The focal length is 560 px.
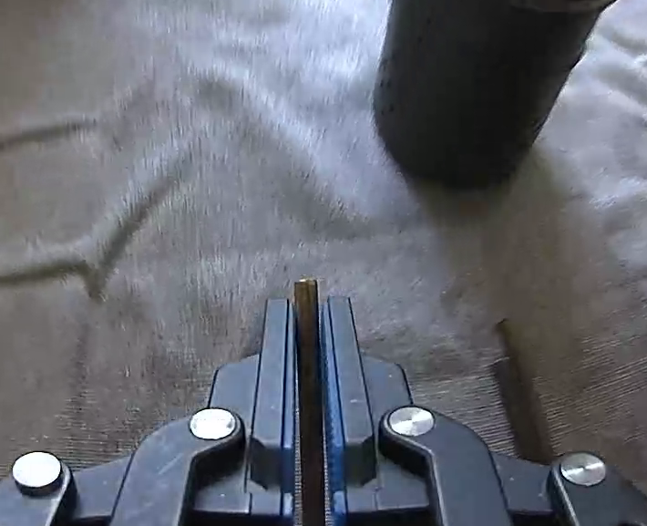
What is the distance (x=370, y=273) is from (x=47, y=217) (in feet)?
0.439

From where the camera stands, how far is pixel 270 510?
2.91 inches

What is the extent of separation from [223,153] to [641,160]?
20.1 centimetres

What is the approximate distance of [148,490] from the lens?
69 millimetres

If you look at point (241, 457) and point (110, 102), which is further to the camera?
point (110, 102)

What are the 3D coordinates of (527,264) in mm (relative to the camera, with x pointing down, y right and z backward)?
(3, 83, -218)

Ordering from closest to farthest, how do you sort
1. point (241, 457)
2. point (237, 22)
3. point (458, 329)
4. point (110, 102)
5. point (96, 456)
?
point (241, 457)
point (96, 456)
point (458, 329)
point (110, 102)
point (237, 22)

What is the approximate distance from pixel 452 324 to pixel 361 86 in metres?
0.118

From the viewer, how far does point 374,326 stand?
204mm

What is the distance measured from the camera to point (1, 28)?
0.257 metres

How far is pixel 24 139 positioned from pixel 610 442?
281 mm

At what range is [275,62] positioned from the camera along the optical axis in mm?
254

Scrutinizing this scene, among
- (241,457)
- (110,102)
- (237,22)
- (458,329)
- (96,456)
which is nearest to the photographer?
(241,457)

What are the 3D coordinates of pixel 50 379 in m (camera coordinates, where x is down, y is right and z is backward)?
(0.046, -0.099, -0.187)

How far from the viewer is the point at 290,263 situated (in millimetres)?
213

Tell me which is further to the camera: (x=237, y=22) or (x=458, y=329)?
(x=237, y=22)

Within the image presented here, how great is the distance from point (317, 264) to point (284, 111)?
7.5 centimetres

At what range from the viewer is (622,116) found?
0.835 ft

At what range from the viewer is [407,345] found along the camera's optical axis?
0.202m

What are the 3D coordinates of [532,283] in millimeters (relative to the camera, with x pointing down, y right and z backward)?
(10, 84, -215)

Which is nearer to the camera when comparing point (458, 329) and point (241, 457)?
point (241, 457)

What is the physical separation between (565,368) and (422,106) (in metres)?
0.115

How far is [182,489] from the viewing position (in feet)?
0.231
